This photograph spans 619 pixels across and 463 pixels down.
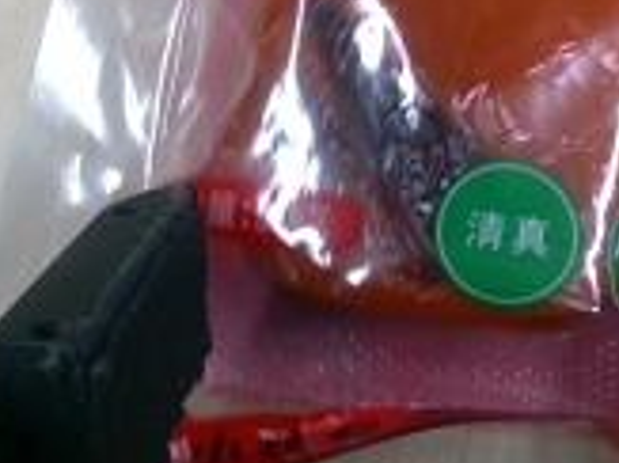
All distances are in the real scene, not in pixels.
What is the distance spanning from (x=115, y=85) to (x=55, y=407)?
3.08 inches

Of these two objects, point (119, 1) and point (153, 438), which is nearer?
point (153, 438)

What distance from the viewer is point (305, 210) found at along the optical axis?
0.101m

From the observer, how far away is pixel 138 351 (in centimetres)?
7.4

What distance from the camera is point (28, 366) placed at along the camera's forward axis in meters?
0.065

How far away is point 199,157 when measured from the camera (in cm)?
9.7

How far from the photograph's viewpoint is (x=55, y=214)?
130mm

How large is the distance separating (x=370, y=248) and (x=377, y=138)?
1.4 centimetres

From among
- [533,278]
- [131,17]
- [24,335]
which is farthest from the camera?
[131,17]

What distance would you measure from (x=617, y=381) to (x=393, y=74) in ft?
0.155

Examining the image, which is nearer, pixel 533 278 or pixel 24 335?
pixel 24 335

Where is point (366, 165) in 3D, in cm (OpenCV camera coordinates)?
(0.7, -0.8, 10.1)

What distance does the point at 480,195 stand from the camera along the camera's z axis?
0.318 ft

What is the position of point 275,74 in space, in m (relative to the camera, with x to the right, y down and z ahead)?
(-0.004, -0.018, 0.095)

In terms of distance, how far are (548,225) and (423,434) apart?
0.123 feet

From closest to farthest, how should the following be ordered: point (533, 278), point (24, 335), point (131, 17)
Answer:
point (24, 335)
point (533, 278)
point (131, 17)

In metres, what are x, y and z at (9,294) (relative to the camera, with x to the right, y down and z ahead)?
(-0.044, 0.009, 0.128)

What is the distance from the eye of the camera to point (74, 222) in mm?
130

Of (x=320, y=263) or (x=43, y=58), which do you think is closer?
(x=320, y=263)

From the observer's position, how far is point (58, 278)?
76 mm

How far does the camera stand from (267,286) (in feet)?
0.308
